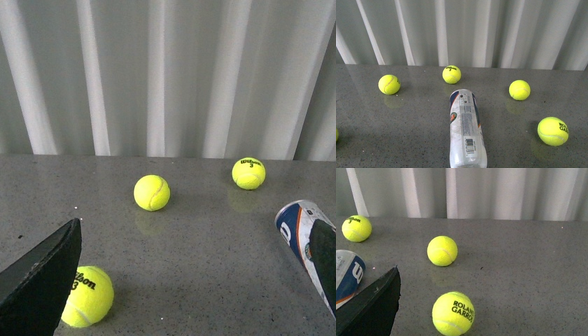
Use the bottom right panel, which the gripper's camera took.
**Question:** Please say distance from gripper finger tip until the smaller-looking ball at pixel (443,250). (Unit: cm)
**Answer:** about 39.7 centimeters

